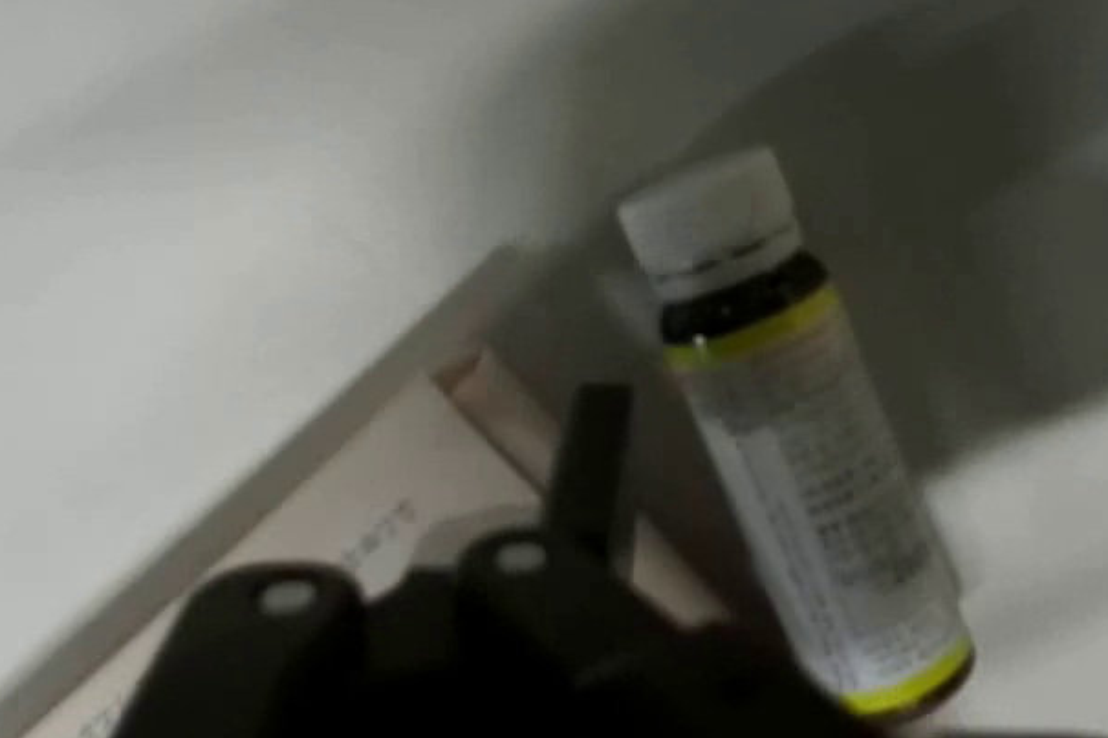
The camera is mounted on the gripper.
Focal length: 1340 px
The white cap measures two centimetres across.
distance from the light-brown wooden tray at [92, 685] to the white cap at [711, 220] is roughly twelve centimetres
